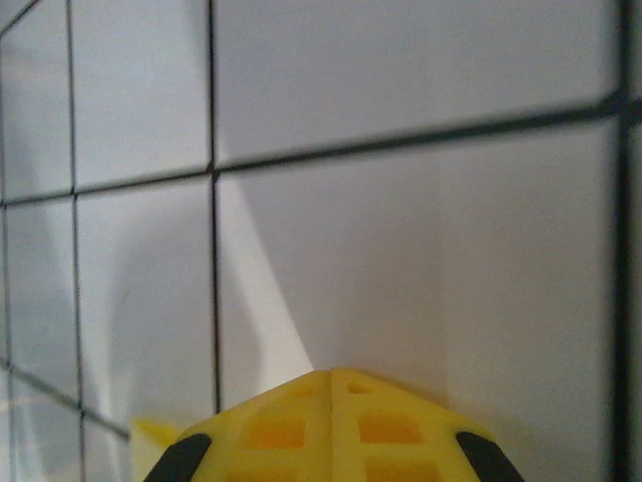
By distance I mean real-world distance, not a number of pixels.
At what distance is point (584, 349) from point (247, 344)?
0.082 meters

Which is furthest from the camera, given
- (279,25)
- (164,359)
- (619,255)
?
(164,359)

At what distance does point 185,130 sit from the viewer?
0.129 metres

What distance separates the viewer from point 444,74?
78 mm

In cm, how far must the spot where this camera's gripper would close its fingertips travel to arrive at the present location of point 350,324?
1.6

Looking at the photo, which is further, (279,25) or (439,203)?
(279,25)

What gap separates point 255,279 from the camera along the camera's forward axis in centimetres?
11.2

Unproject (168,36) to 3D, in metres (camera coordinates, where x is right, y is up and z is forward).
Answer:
(-0.052, 0.071, 0.133)

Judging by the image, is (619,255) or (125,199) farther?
(125,199)

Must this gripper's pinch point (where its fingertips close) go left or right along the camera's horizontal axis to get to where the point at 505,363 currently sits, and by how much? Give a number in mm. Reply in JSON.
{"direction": "right", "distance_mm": 32}

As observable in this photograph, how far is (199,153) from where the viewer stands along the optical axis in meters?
0.125

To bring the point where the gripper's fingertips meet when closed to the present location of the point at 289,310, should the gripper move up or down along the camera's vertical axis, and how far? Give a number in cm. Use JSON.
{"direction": "up", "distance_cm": 1.7}

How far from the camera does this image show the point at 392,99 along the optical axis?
0.085 meters

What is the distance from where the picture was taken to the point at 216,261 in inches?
4.80

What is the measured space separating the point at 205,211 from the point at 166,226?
0.073ft

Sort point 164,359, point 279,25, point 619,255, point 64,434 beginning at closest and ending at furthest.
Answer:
point 619,255, point 279,25, point 164,359, point 64,434

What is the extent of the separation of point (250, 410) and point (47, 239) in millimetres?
184

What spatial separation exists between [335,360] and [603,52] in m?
0.080

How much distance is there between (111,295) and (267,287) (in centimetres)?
8.9

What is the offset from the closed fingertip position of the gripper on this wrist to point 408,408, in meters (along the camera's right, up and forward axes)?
(0.014, 0.005, -0.022)

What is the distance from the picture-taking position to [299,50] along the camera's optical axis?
10.0 centimetres

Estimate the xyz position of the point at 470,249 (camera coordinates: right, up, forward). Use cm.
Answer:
(2.9, -0.1, 7.6)

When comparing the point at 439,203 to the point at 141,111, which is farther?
the point at 141,111

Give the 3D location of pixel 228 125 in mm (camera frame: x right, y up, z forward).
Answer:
(-27, 35, 117)

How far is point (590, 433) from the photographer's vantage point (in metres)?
0.066

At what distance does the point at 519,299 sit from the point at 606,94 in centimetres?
3.6

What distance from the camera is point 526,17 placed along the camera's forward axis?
2.73 inches
